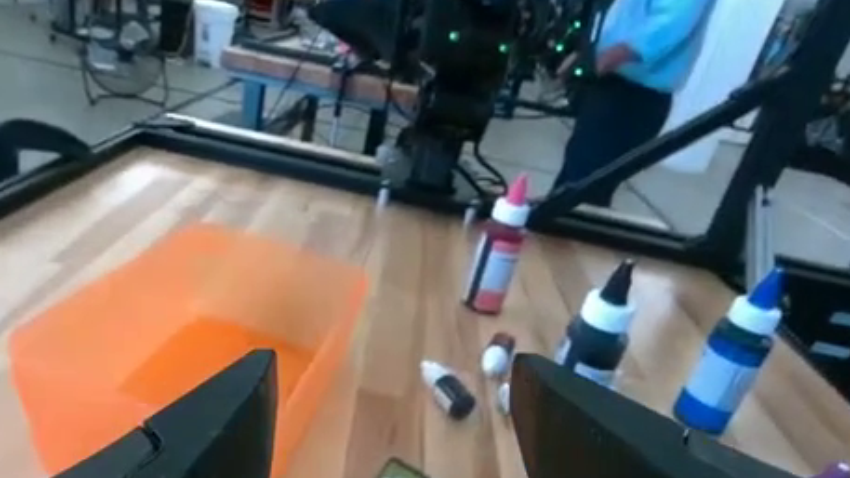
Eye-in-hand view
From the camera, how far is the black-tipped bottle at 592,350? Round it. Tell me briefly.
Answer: Roughly 14 inches.
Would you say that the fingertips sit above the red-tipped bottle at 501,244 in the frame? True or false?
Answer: False.
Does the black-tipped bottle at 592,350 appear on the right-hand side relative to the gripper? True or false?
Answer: True.
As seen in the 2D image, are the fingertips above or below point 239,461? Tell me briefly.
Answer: The fingertips appear above point 239,461 in the 2D image.
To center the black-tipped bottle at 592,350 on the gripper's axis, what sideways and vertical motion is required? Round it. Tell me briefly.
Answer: Go 5 inches right and 4 inches down.
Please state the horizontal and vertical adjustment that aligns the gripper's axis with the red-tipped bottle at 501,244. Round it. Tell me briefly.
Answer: It's 4 inches right and 3 inches down.
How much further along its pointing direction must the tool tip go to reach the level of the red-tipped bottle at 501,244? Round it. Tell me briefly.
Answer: About 15 inches.
